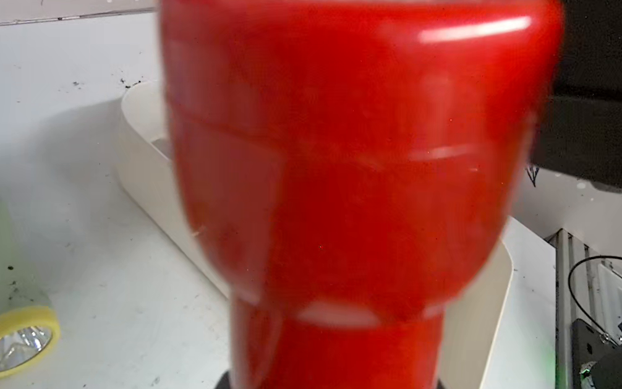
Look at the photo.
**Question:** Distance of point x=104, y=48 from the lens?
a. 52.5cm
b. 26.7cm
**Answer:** a. 52.5cm

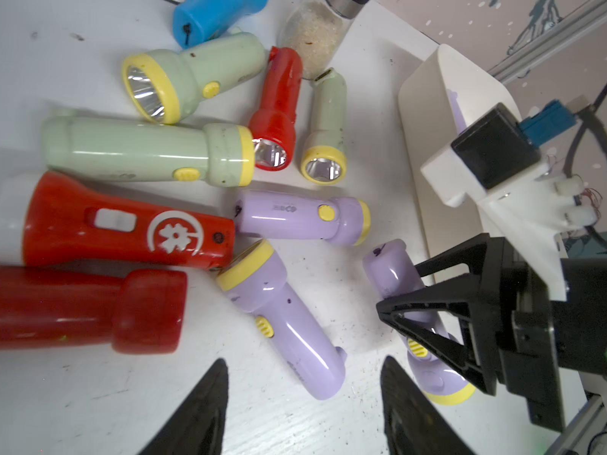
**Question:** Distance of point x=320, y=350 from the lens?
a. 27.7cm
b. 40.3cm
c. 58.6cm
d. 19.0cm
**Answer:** d. 19.0cm

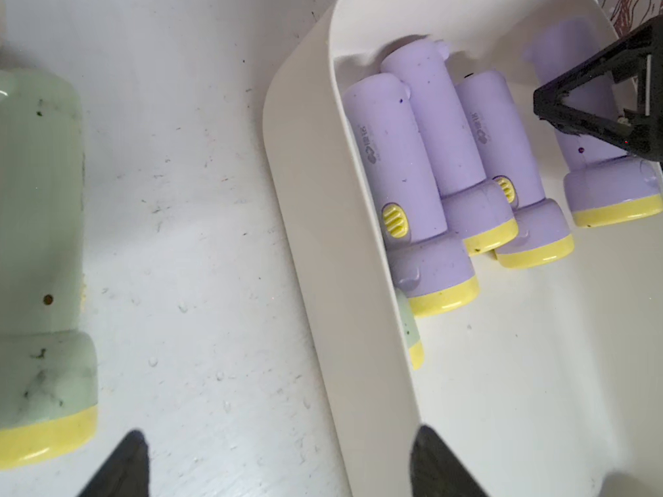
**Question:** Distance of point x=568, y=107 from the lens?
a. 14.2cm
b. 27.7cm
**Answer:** b. 27.7cm

